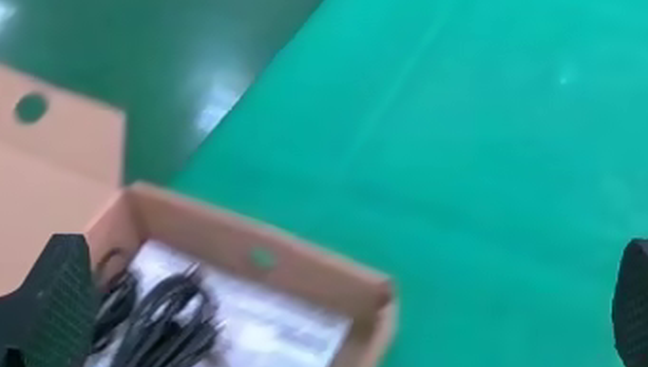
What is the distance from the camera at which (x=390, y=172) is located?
52.5 centimetres

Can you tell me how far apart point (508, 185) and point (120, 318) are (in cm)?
24.4

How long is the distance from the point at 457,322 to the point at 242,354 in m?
0.119

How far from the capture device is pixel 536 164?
52.0 cm

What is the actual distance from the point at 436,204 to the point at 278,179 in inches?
3.96

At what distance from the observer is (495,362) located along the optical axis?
0.437 m

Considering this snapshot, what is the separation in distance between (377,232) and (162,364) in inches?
5.82

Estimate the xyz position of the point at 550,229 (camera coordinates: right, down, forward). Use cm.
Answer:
(13.3, 2.7, 48.9)

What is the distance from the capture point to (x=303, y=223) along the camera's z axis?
1.648ft

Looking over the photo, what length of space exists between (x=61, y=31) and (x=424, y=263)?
13.67 inches

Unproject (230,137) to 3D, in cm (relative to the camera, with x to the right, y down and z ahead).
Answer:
(-6.2, -3.0, 55.5)

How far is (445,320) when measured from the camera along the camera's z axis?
0.455m

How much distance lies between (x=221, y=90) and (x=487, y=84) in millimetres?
184

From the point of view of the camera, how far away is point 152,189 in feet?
1.560

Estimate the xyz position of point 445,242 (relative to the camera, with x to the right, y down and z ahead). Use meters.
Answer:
(0.071, 0.035, 0.488)

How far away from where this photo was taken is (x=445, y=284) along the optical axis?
47.0 centimetres

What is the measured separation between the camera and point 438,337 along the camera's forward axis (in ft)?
1.471

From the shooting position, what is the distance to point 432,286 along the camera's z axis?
0.469 meters
